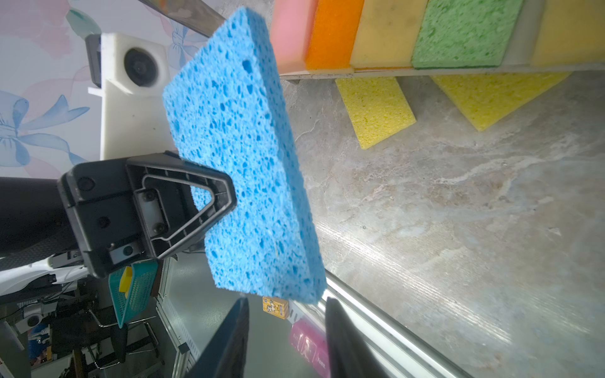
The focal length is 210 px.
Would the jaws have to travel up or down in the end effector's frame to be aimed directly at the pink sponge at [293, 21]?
up
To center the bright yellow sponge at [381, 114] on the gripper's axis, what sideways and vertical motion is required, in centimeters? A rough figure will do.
13 to the right / 4 up
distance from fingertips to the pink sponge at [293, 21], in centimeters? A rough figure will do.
35
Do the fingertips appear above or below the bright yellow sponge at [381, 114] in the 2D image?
below
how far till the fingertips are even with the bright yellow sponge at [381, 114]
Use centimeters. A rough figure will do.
26
